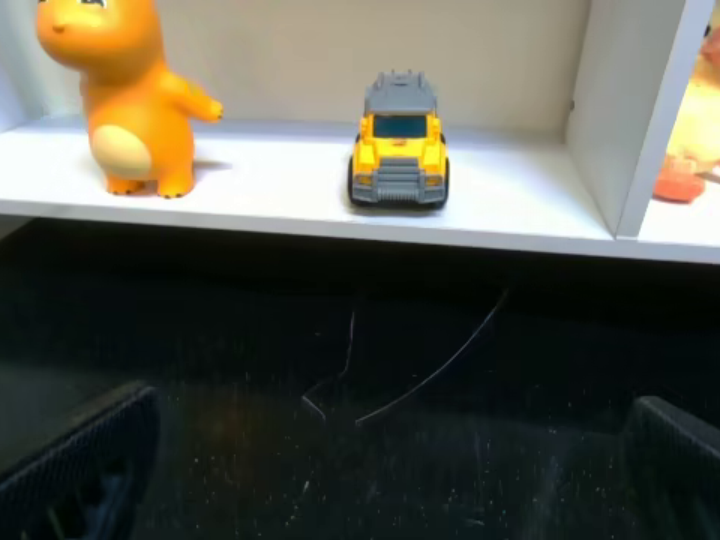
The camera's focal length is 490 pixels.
farther target (the spot at pixel [663, 485], the white shelf at [272, 210]): The white shelf at [272, 210].
the spot at pixel [593, 267] observed depth: 408 mm.
farther from viewpoint the yellow truck at [399, 138] vs the spot at pixel [653, 137]: The yellow truck at [399, 138].
front-most of the spot at pixel [609, 485], the spot at pixel [551, 351]: The spot at pixel [609, 485].
the spot at pixel [81, 368] depth from viewpoint: 328 mm.
the spot at pixel [164, 126] camera distance: 310 mm.
